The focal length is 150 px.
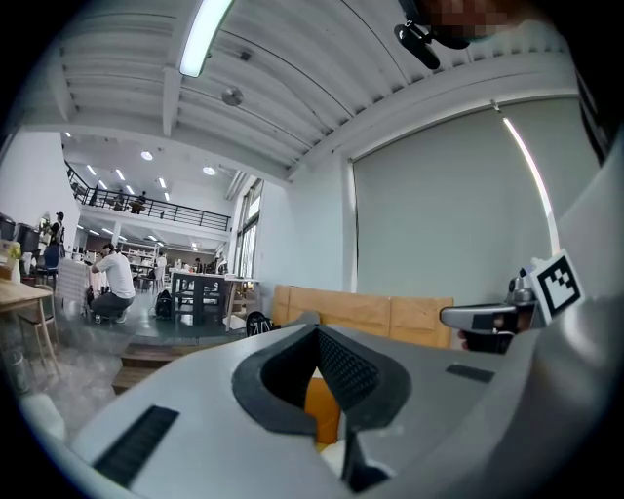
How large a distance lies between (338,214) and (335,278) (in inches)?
25.21

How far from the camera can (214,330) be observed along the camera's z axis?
167.7 cm

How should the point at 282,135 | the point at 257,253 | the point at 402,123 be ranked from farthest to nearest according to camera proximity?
the point at 257,253 > the point at 282,135 > the point at 402,123

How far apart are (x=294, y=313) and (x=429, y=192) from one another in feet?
6.051

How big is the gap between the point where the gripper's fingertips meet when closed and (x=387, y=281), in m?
1.295

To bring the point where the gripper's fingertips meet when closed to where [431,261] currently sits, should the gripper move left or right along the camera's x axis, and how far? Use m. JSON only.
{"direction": "right", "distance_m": 0.897}

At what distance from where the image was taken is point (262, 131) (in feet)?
5.091

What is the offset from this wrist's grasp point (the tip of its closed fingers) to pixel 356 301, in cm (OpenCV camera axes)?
(33.9, 37.5, 102.1)

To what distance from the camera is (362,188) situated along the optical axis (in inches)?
60.63

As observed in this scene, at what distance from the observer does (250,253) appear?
433.4 centimetres

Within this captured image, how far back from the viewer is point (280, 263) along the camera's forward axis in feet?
7.335

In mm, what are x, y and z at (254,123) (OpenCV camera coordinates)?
(-731, -1573, 1426)

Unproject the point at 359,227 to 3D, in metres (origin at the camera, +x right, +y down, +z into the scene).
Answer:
(0.485, -0.230, 1.513)

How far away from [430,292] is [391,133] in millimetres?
1602

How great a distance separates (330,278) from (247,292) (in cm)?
198.2

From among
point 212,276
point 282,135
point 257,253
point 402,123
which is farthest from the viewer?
point 257,253

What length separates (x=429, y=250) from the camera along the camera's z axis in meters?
0.974

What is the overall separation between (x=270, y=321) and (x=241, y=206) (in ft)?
13.248

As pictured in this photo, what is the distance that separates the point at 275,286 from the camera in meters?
2.072

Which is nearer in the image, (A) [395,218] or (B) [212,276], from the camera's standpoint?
(A) [395,218]

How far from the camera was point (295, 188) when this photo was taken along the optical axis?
2242 millimetres

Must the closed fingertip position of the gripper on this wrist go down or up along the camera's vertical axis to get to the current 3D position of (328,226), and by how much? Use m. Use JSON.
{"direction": "up", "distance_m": 0.297}

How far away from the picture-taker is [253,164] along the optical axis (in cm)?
194.4

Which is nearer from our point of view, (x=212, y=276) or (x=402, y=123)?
(x=402, y=123)

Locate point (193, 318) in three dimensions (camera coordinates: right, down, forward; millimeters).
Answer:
(-1810, 1045, 1729)

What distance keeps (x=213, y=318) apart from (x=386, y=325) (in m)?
2.634

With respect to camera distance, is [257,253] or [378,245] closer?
[378,245]
